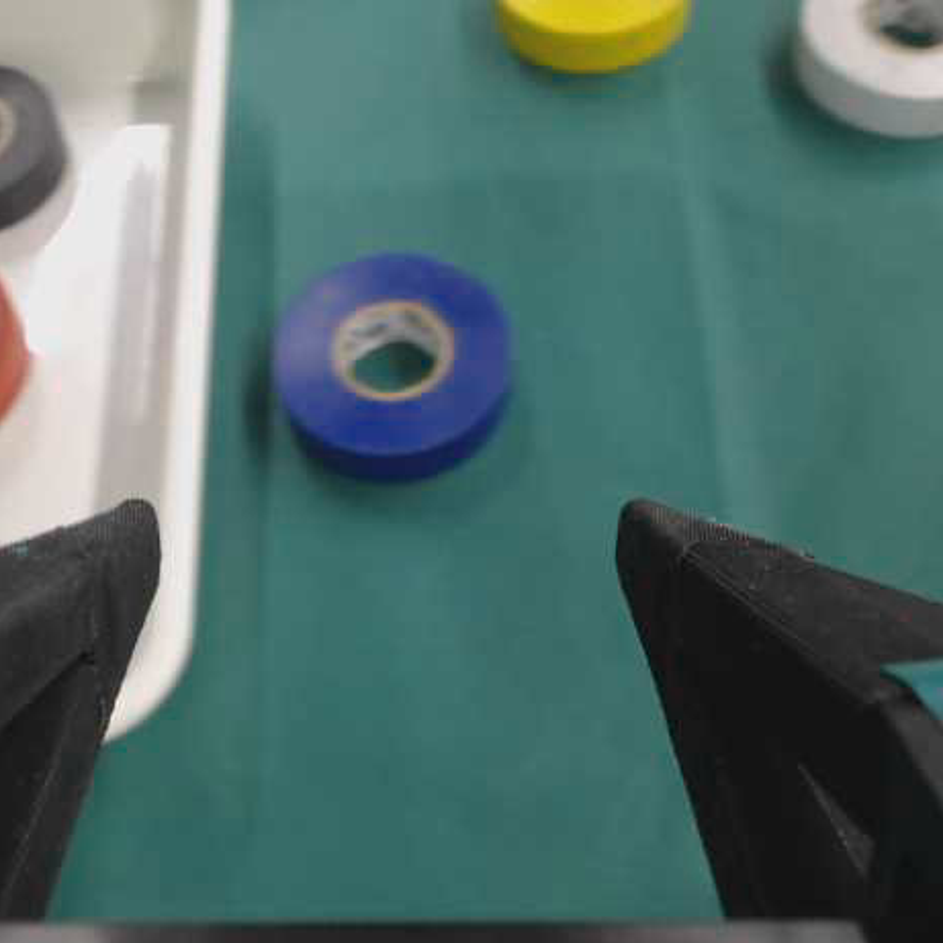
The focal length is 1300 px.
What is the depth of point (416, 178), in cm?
46.5
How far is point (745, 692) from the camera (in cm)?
12.2
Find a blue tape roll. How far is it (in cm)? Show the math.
Pixel: (410, 434)
Endpoints: (275, 368), (508, 368)
Size in pixels = 508 - 275 = 233 px
Physical size ~ 7.3 cm
Distance from the camera = focal length * physical size / size in pixels = 1300 * 7.3 / 233 = 40.7 cm
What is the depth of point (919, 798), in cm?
8.9
